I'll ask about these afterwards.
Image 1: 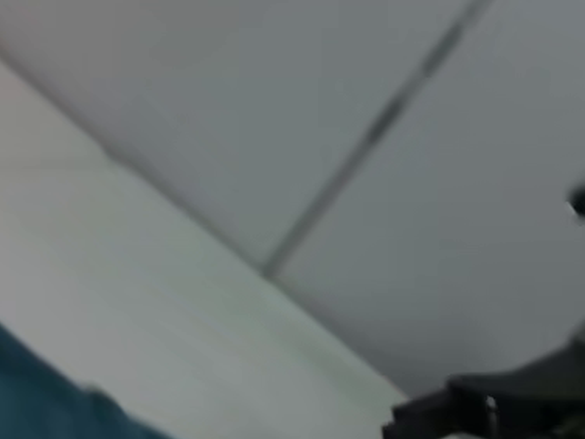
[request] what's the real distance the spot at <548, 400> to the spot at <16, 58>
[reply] 67.5 cm
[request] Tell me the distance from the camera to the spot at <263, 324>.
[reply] 76.9 cm
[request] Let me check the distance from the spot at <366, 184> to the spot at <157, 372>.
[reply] 32.4 cm
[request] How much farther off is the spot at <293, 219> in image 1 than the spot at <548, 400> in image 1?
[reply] 43.1 cm
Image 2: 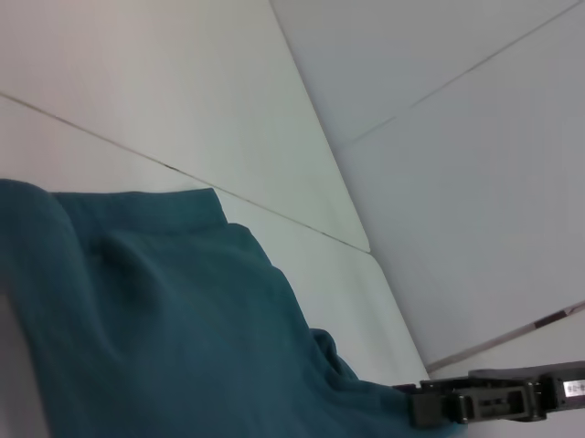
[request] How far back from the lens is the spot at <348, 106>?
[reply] 94.1 cm
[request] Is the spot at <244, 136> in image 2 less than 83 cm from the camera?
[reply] yep
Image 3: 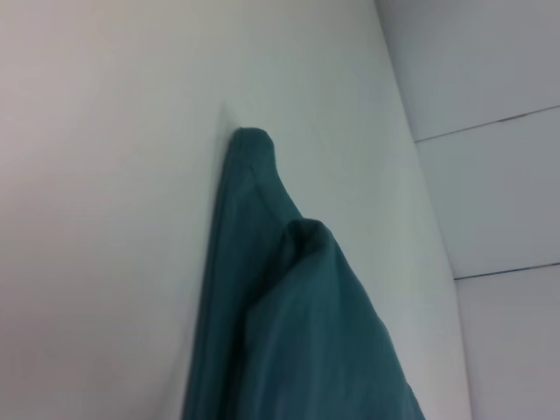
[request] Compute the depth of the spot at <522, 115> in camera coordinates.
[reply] 93.1 cm
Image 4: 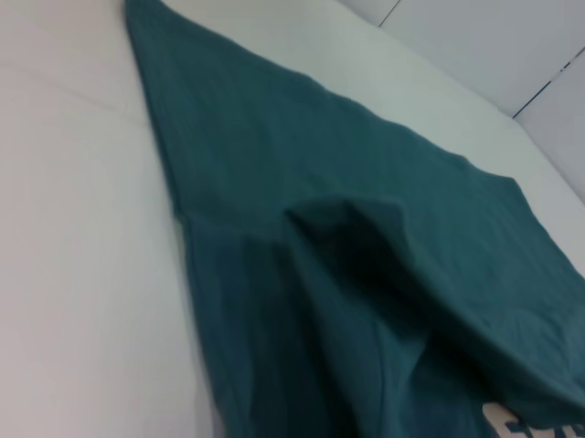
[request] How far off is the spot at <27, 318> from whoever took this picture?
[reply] 18.6 cm
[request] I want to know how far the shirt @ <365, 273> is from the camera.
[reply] 30.4 cm
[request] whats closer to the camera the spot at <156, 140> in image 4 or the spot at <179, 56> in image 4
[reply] the spot at <156, 140> in image 4
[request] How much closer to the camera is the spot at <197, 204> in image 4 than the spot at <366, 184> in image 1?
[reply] 56.3 cm
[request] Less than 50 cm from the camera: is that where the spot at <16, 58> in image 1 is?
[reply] nope
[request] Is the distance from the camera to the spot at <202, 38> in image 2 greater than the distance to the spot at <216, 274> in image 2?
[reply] yep
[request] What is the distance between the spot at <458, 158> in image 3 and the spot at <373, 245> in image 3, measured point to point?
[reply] 59.8 cm
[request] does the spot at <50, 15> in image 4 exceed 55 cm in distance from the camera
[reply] nope
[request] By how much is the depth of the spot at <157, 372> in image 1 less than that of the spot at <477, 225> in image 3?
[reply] 50.3 cm
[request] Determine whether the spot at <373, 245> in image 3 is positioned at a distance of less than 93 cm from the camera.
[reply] yep
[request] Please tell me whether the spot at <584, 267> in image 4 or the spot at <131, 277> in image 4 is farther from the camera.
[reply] the spot at <584, 267> in image 4
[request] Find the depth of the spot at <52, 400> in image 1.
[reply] 48.8 cm
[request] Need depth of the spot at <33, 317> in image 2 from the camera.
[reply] 28.1 cm
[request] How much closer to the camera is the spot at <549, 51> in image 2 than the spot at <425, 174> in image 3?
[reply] 26.7 cm
